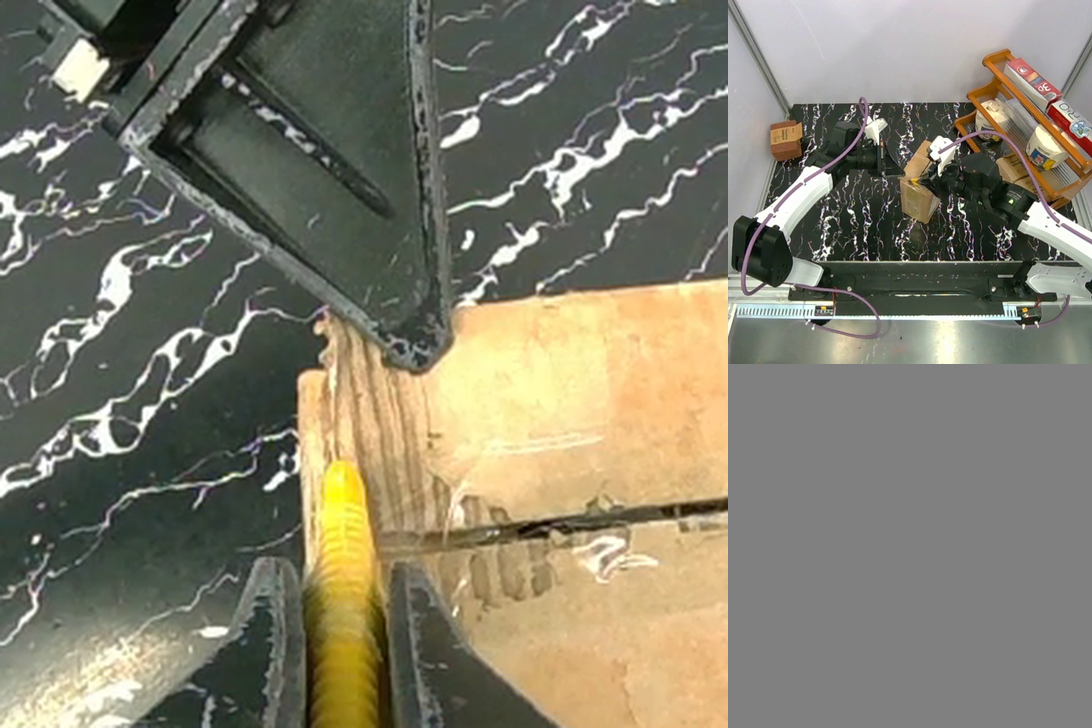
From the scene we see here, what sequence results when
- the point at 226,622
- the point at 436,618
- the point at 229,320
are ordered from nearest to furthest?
the point at 436,618, the point at 226,622, the point at 229,320

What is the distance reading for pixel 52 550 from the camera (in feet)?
1.408

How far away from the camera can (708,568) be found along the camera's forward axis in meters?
0.207

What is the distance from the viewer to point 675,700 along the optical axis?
0.633 ft

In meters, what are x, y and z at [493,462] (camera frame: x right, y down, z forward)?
(0.028, 0.022, 0.219)

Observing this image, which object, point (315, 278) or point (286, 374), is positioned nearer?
point (315, 278)

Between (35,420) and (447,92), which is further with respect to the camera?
(447,92)

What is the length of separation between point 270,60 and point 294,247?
0.121 feet

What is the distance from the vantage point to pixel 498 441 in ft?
0.727

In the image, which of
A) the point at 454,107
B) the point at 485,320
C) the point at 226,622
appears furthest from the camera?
the point at 454,107

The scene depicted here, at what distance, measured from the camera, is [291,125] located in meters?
0.205

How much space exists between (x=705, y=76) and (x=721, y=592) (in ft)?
1.336

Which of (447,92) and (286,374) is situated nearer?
(286,374)

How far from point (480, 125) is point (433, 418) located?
0.339 m

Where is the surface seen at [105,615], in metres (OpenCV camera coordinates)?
(-0.108, 0.105, 0.417)

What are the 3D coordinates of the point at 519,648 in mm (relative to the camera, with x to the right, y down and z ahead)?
(31, 57, 198)

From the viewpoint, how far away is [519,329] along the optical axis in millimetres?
232

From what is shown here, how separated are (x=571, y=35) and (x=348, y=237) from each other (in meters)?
0.392

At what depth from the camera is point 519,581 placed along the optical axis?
206 mm

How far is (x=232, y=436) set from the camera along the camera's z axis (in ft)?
1.486

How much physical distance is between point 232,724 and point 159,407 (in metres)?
0.383

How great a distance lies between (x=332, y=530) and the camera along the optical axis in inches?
6.18

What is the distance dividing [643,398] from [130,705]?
0.881 feet
